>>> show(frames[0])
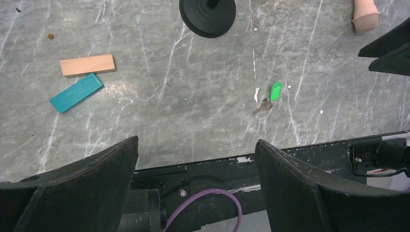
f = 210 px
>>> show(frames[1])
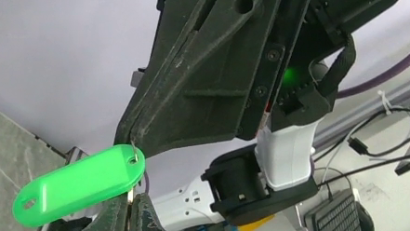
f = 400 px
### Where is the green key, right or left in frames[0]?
right

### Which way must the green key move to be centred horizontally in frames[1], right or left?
right

